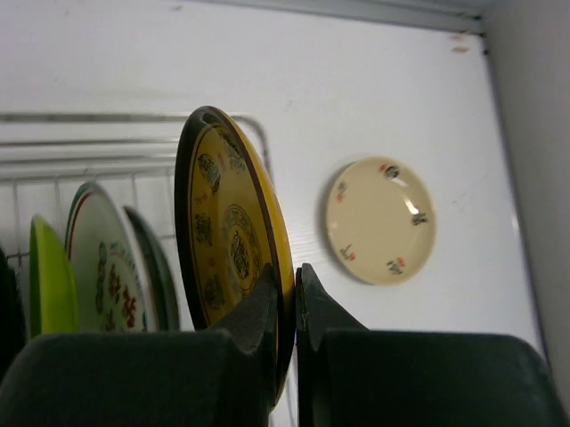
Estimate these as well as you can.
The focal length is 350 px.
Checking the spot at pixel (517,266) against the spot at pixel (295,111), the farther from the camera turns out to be the spot at pixel (517,266).
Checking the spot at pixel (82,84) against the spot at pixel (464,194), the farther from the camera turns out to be the spot at pixel (464,194).
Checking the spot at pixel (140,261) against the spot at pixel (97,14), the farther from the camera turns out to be the spot at pixel (97,14).
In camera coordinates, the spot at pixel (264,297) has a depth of 10.3 cm.
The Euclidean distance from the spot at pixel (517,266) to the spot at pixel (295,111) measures 38.8 cm.
